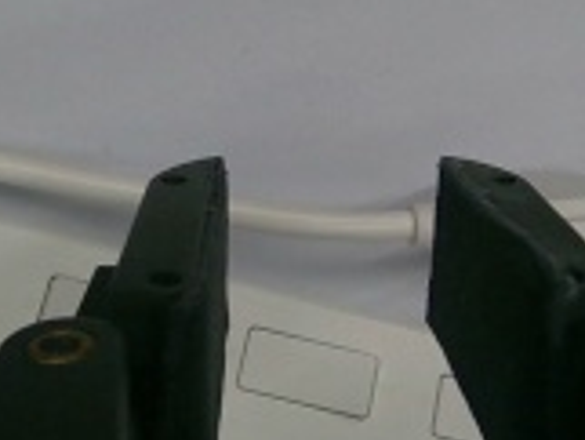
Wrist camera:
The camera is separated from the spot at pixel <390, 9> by 228 mm.
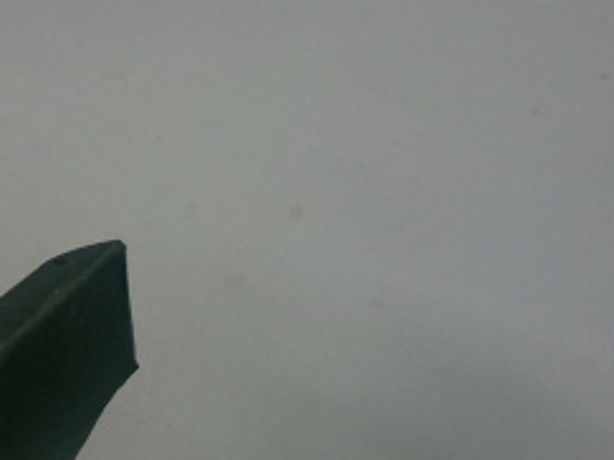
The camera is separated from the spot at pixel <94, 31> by 370 mm.
